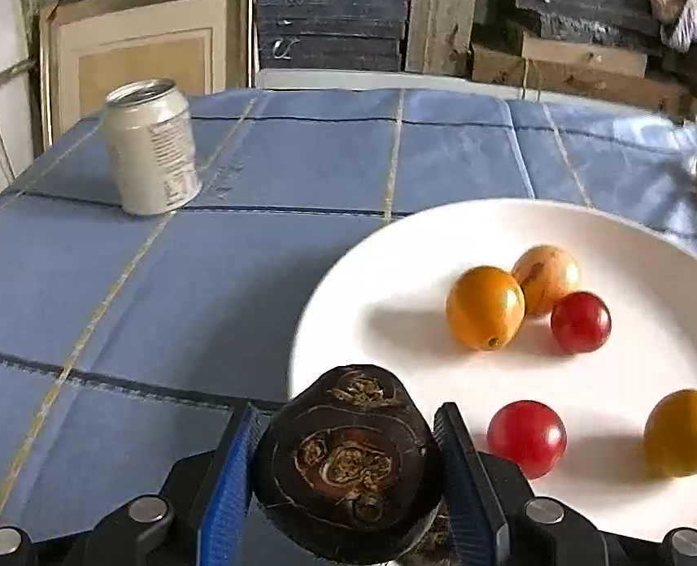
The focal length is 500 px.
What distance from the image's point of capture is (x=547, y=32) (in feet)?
3.426

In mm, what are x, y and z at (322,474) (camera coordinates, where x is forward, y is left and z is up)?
(99, 5, -40)

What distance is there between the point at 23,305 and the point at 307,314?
7.67 inches

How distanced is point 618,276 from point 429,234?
0.119 m

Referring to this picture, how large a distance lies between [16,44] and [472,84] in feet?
4.171

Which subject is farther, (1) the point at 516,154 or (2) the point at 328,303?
(1) the point at 516,154

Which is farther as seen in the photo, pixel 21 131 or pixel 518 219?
pixel 21 131

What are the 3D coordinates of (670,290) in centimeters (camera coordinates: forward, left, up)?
(25.1, -18.9, -0.4)

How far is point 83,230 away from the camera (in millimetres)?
329

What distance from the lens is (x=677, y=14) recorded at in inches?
34.36

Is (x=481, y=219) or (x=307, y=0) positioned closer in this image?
(x=481, y=219)

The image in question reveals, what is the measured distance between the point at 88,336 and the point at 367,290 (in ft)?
0.514

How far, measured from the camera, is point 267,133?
444 millimetres

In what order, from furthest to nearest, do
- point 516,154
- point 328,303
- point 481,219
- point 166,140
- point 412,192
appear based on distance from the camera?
point 516,154 > point 412,192 > point 166,140 > point 481,219 > point 328,303

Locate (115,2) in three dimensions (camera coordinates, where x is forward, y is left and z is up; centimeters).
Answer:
(106.6, 61.5, 74.3)

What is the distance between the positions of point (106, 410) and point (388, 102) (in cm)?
40.8

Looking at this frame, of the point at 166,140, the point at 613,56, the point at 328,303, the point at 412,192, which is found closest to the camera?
the point at 328,303

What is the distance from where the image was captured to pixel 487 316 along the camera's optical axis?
0.704ft

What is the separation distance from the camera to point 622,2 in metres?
0.968

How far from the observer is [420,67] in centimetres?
120.4

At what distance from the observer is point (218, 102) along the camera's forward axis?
1.676 feet

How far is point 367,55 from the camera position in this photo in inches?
46.99

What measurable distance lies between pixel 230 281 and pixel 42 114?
1290mm
